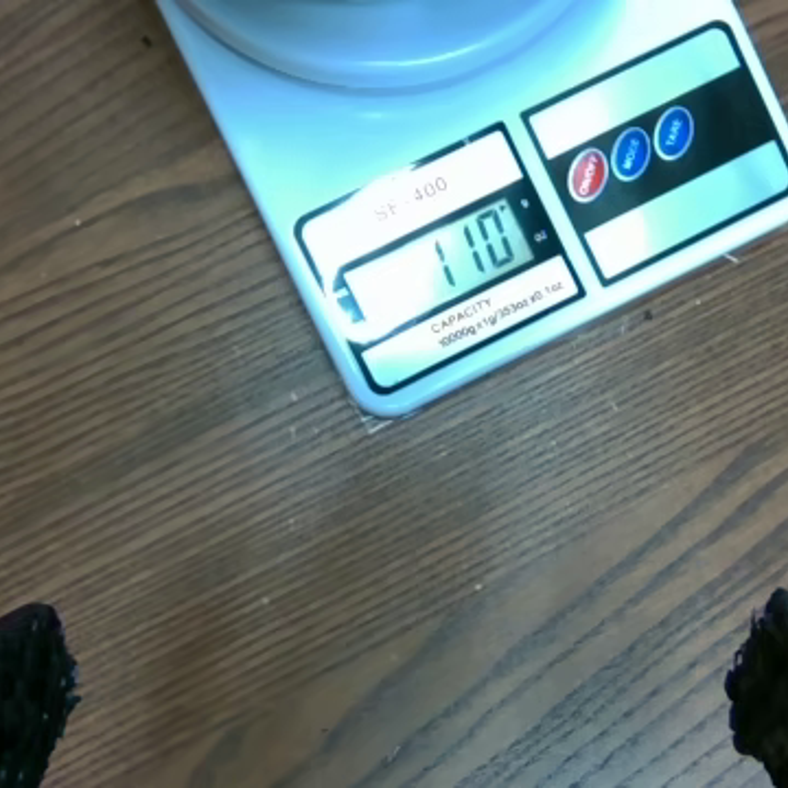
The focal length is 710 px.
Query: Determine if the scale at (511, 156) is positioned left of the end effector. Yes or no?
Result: no
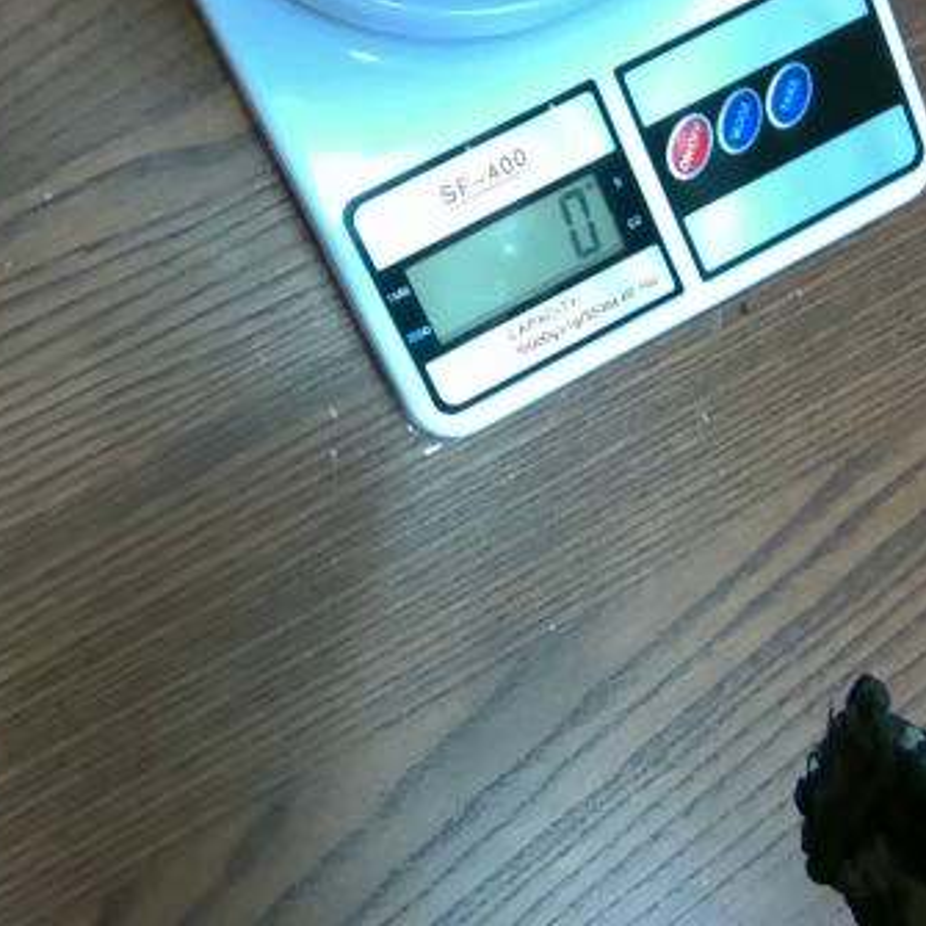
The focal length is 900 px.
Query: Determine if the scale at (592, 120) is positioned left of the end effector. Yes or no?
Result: no
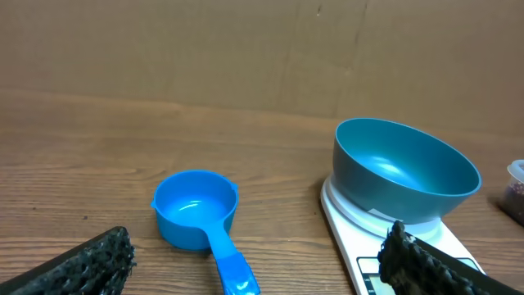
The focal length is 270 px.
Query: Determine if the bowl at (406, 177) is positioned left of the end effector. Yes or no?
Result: no
